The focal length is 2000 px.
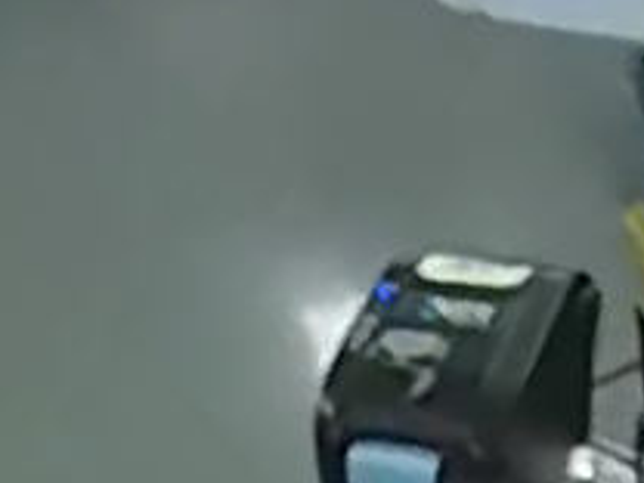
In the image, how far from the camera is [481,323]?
1.414 m

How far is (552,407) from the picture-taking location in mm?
1453

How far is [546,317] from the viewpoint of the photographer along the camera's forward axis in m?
1.404

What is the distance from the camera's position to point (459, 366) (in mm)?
1366

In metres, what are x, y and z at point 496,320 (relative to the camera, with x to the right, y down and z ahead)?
(0.118, 0.053, 1.377)

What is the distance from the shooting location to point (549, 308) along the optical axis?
1.432 m

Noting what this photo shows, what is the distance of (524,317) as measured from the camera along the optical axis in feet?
4.552

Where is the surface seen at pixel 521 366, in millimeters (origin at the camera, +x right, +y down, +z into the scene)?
(134, 84, 1369)

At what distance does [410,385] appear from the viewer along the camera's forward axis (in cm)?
138.2

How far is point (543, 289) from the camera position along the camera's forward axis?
1.427 m

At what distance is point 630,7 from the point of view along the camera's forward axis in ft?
3.653

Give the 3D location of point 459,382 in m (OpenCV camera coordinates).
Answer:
(0.092, 0.094, 1.365)
